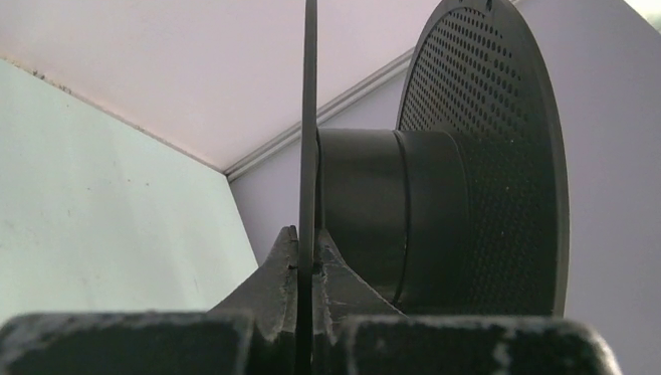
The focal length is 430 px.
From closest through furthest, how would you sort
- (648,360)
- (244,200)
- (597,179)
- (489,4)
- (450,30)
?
(489,4) → (450,30) → (648,360) → (597,179) → (244,200)

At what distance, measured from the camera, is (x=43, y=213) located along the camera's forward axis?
50.8 centimetres

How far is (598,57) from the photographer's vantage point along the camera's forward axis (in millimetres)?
848

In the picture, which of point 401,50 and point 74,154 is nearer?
point 74,154

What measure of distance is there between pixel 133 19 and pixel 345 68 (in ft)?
1.523

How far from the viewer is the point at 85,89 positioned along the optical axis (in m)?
0.711

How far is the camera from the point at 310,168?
0.111 m

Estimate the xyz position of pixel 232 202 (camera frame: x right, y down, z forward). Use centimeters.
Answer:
(-23.3, 3.6, 101.6)

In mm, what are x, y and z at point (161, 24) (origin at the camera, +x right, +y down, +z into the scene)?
(-270, -259, 673)

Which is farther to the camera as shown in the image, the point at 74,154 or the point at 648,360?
the point at 648,360

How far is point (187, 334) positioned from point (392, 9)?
0.930 m

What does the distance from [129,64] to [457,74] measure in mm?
681

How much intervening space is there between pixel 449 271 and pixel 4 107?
61.6 cm

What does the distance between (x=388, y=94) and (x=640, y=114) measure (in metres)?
0.490

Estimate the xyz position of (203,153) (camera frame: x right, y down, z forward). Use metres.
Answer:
(-0.297, -0.080, 0.995)

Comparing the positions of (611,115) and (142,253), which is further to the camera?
(611,115)

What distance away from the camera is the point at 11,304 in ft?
1.360

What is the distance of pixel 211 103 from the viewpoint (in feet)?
2.849

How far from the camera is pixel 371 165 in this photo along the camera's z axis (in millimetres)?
167

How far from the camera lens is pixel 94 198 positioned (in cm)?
60.3

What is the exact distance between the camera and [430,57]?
19.7 centimetres

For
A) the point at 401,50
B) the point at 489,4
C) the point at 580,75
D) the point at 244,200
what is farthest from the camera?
the point at 244,200

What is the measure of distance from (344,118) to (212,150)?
32.3 cm
